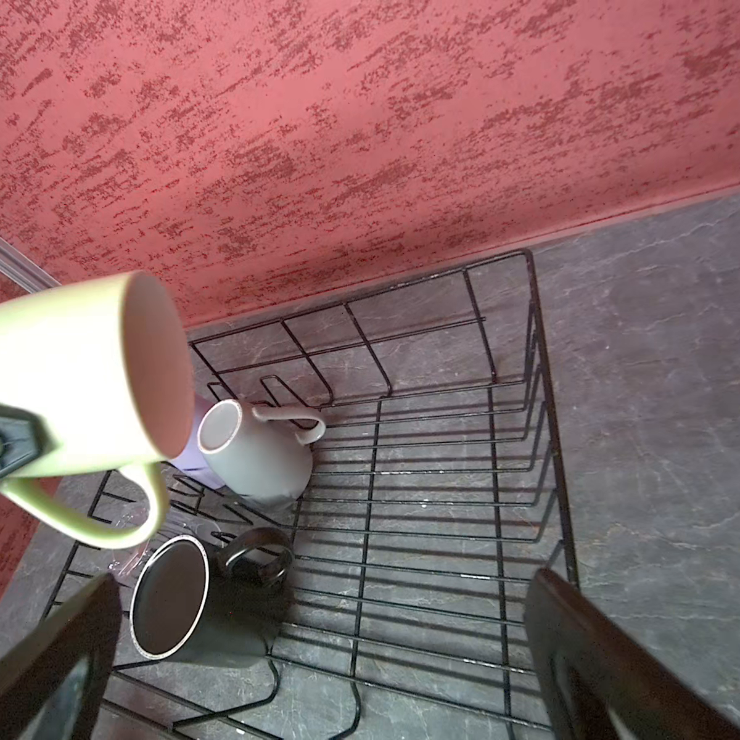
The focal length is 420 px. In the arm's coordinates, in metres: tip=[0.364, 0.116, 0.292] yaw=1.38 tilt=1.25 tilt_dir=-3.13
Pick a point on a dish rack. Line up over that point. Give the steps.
Dish rack: pixel (428, 520)
Going straight down, the gripper lands at: (534, 710)
Gap right in the image ≈ -0.047 m
Gap up in the image ≈ 0.125 m
Image right, in the arm's axes = (cos(yaw), sin(yaw)) = (cos(1.38), sin(1.38)) = (0.190, 0.982)
Image up, in the arm's axes = (-sin(yaw), cos(yaw)) = (-0.982, 0.190)
Move = gap right × image right + gap up × image up = -0.047 × (0.190, 0.982) + 0.125 × (-0.982, 0.190) = (-0.132, -0.022) m
New position = tip + move = (0.364, 0.116) + (-0.132, -0.022) = (0.232, 0.094) m
Length of the move = √((-0.132)² + (-0.022)²) = 0.134 m
Lined up before the move (within 0.02 m)? 0.134 ≥ 0.02, so no
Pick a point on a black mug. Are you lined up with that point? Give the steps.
Black mug: pixel (210, 602)
Going straight down, the gripper lands at: (534, 710)
Gap right in the image ≈ -0.180 m
Gap up in the image ≈ 0.053 m
Image right, in the arm's axes = (cos(yaw), sin(yaw)) = (cos(1.38), sin(1.38)) = (0.190, 0.982)
Image up, in the arm's axes = (-sin(yaw), cos(yaw)) = (-0.982, 0.190)
Move = gap right × image right + gap up × image up = -0.180 × (0.190, 0.982) + 0.053 × (-0.982, 0.190) = (-0.086, -0.167) m
New position = tip + move = (0.364, 0.116) + (-0.086, -0.167) = (0.278, -0.051) m
Length of the move = √((-0.086)² + (-0.167)²) = 0.188 m
Lined up (within 0.02 m)? 0.188 ≥ 0.02, so no
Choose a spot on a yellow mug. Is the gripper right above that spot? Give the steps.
Yellow mug: pixel (74, 353)
Going straight down, the gripper lands at: (534, 710)
Gap right in the image ≈ -0.085 m
Gap up in the image ≈ 0.079 m
Image right, in the arm's axes = (cos(yaw), sin(yaw)) = (cos(1.38), sin(1.38)) = (0.190, 0.982)
Image up, in the arm's axes = (-sin(yaw), cos(yaw)) = (-0.982, 0.190)
Move = gap right × image right + gap up × image up = -0.085 × (0.190, 0.982) + 0.079 × (-0.982, 0.190) = (-0.094, -0.068) m
New position = tip + move = (0.364, 0.116) + (-0.094, -0.068) = (0.270, 0.048) m
Length of the move = √((-0.094)² + (-0.068)²) = 0.116 m
Lined up (within 0.02 m)? 0.116 ≥ 0.02, so no
